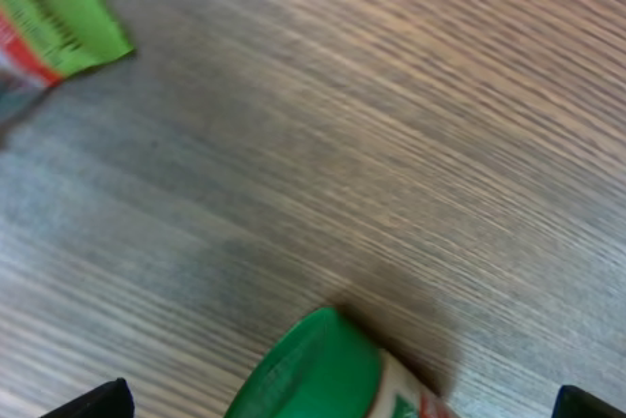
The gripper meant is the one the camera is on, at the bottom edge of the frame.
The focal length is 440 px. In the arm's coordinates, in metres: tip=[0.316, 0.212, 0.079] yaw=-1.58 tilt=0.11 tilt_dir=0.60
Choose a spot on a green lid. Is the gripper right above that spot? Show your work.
Green lid: pixel (301, 403)
Spot straight below the gripper: (356, 258)
Gap right in the image ≈ -0.012 m
Gap up in the image ≈ -0.018 m
Image right, in the arm's axes = (cos(yaw), sin(yaw)) = (cos(-1.58), sin(-1.58)) = (-0.009, -1.000)
Image up, in the arm's axes = (-sin(yaw), cos(yaw)) = (1.000, -0.009)
Move = gap right * image right + gap up * image up = -0.012 * (-0.009, -1.000) + (-0.018) * (1.000, -0.009) = (-0.018, 0.012) m
New position = tip + move = (0.316, 0.212) + (-0.018, 0.012) = (0.298, 0.224) m
Length of the move = sqrt((-0.018)^2 + 0.012^2) = 0.022 m
Lined up (within 0.02 m)? 0.022 >= 0.02, so no
